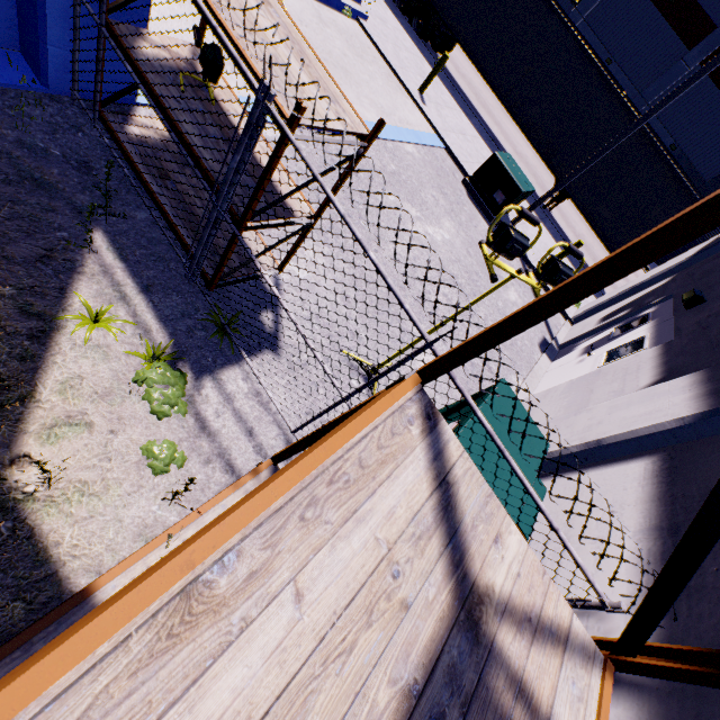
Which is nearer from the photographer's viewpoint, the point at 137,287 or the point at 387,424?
the point at 387,424

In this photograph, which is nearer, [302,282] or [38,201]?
[38,201]

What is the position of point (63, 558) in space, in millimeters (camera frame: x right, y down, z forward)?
(-2051, 1374, 2490)

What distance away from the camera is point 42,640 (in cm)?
213

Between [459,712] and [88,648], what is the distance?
1.27 m

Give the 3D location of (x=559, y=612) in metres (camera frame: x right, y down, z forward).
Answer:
(1.03, 1.30, 1.85)

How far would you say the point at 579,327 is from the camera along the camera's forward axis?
32.0 ft

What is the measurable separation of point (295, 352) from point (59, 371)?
2.23 meters

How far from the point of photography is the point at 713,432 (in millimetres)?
3076

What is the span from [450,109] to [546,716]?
1561 centimetres

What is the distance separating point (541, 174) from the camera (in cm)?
1877

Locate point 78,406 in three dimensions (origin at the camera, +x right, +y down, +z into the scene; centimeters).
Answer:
(-228, 38, 291)

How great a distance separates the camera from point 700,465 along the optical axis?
2.88 metres

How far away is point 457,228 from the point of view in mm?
8953

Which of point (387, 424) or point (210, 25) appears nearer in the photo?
point (387, 424)

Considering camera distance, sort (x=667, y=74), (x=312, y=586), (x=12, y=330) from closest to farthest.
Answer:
(x=312, y=586) < (x=12, y=330) < (x=667, y=74)

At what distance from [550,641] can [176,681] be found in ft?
5.55

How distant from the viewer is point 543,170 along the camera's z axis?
1967 centimetres

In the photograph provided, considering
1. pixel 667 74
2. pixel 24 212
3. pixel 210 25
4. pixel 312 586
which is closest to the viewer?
pixel 312 586

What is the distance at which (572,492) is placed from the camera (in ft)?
11.6

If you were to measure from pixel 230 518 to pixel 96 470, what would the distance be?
236cm

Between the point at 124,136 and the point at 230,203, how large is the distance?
2.37m

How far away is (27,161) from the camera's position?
3520 millimetres
